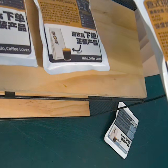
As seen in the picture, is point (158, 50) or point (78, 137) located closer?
point (158, 50)

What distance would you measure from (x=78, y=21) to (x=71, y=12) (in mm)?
13

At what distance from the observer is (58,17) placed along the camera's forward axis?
0.204 metres

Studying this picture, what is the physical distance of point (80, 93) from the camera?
219 millimetres

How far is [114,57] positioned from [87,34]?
6.1 centimetres

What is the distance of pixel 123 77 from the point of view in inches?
10.63

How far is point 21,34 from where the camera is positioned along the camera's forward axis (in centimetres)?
17.4

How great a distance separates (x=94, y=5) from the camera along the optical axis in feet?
0.868

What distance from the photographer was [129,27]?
0.307 meters

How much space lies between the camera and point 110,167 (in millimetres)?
422

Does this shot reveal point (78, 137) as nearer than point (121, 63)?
No

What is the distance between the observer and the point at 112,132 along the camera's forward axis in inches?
17.35

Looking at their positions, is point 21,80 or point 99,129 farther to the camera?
point 99,129

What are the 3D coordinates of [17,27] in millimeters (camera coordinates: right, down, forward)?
(-65, -50, 172)

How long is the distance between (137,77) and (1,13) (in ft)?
0.696

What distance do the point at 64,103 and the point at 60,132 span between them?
5.9 centimetres

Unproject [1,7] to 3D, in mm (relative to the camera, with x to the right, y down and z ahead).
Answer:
(-77, -66, 167)
